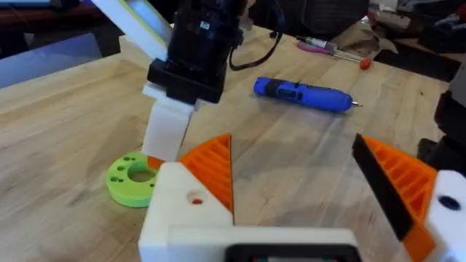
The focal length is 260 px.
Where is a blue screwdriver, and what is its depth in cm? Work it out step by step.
Location: (324, 98)
Edges: (254, 84), (361, 106)
Size in the image = √((361 - 254)² + (106 - 84)²) = 109 px
Real size ≈ 23.3 cm
Depth = focal length × real size / size in the image = 260 × 23.3 / 109 = 55.6 cm
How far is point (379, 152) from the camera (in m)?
0.17
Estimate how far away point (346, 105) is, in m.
0.54
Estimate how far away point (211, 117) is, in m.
0.50
